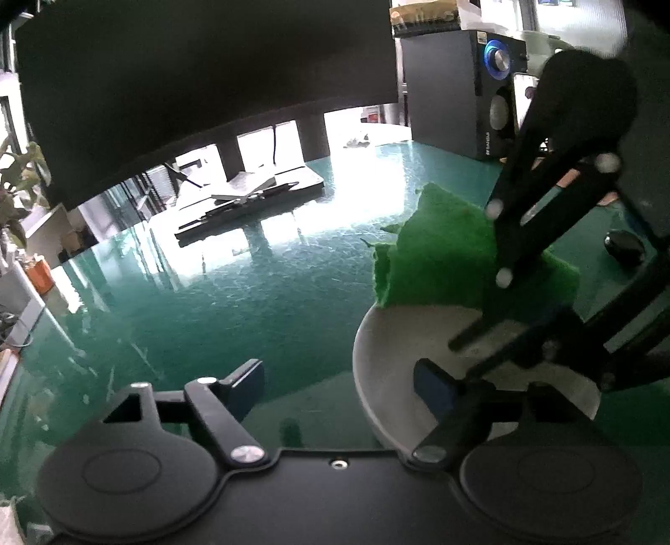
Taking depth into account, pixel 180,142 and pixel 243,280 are 23.5 cm apart.
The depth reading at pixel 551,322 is 9.2 cm.
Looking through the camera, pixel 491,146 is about 44.0 cm away.
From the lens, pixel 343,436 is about 15.2 cm away.
